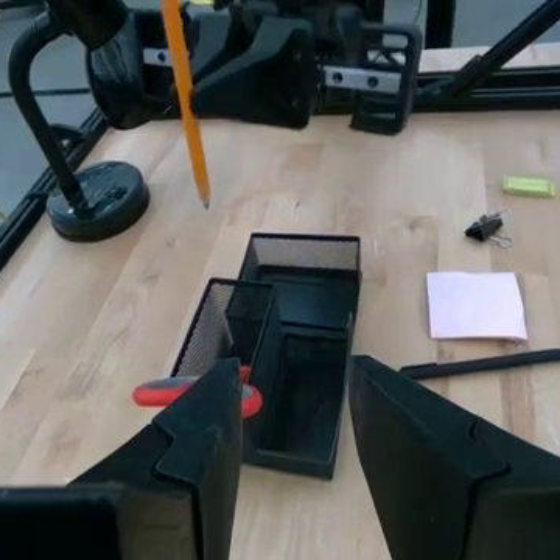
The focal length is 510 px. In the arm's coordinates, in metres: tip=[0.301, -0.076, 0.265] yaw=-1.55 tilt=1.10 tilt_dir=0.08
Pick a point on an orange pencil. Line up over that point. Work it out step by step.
Orange pencil: pixel (182, 94)
Where the gripper would land: below the picture
Offset right in the picture ≈ -0.041 m
Offset up in the picture ≈ 0.171 m
Picture right, in the arm's axes = (cos(yaw), sin(yaw)) = (cos(-1.55), sin(-1.55)) = (0.021, -1.000)
Picture up, in the arm's axes = (-sin(yaw), cos(yaw)) = (1.000, 0.021)
Move = offset right × picture right + offset up × picture up = -0.041 × (0.021, -1.000) + 0.171 × (1.000, 0.021) = (0.170, 0.045) m
New position = tip + move = (0.301, -0.076) + (0.170, 0.045) = (0.471, -0.031) m
Distance to move = √(0.170² + 0.045²) = 0.176 m
Lined up already (within 0.02 m)? 0.176 ≥ 0.02, so no
